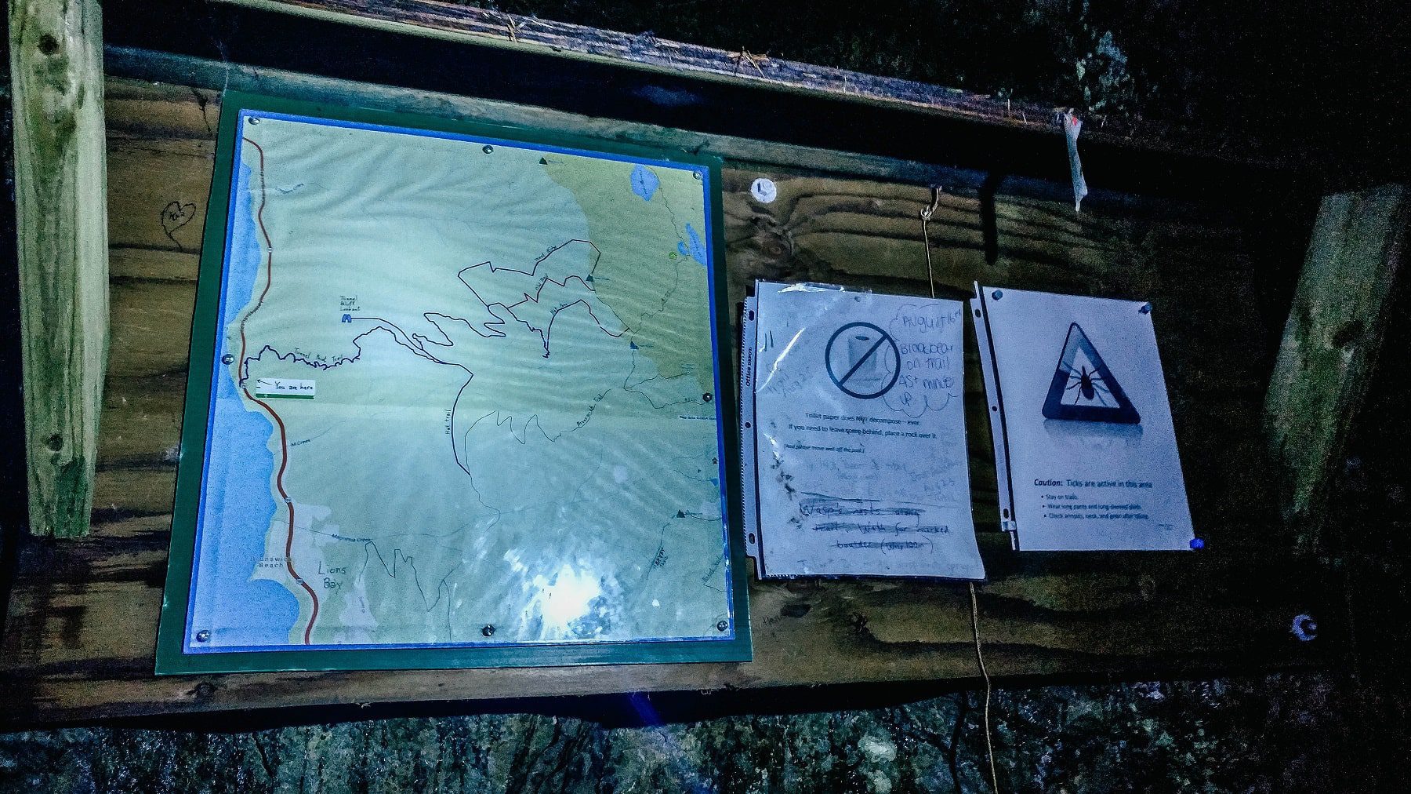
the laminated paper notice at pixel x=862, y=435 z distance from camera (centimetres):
86
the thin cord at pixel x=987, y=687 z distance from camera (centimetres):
83
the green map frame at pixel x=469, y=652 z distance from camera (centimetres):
71
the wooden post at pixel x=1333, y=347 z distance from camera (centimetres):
98
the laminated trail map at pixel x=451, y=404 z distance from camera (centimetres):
75
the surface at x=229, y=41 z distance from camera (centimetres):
76
